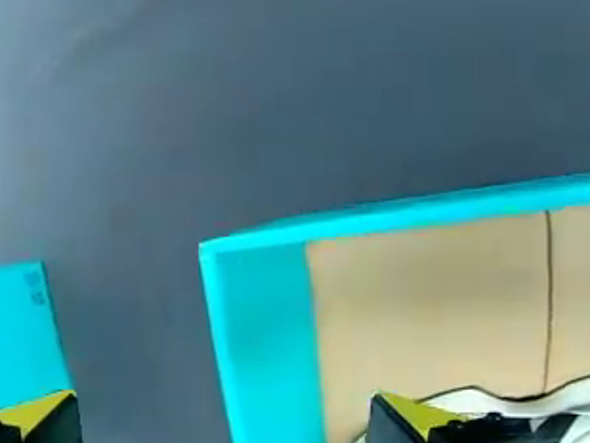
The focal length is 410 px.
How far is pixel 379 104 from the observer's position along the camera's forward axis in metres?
0.32

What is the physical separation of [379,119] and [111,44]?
0.33 metres

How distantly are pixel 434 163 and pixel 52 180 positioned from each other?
482 mm

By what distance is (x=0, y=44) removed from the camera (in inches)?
21.00

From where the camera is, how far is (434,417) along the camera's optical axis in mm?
87

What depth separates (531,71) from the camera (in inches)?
10.31

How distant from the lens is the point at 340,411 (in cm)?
34.9

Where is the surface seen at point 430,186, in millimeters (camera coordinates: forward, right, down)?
(306, 108, -28)

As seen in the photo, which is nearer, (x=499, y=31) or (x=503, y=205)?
(x=503, y=205)

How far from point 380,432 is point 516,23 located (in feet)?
1.02

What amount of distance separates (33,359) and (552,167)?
65.8 centimetres

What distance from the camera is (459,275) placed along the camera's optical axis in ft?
0.99

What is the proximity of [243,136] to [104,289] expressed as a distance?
0.27 meters

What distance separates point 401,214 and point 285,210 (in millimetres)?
184

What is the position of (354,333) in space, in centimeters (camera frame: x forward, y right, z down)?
(33.9, 5.3, 9.6)

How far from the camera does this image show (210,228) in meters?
0.39

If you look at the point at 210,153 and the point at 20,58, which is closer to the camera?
the point at 210,153

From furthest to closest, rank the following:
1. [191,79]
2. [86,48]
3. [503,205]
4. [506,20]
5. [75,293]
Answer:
[75,293] > [86,48] > [191,79] > [506,20] > [503,205]

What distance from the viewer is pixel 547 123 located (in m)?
0.26

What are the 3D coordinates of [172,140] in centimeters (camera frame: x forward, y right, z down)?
(39.7, -12.4, -8.5)

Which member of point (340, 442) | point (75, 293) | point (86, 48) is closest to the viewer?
point (340, 442)

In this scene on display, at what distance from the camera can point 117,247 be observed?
1.460ft

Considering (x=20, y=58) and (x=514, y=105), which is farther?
(x=20, y=58)
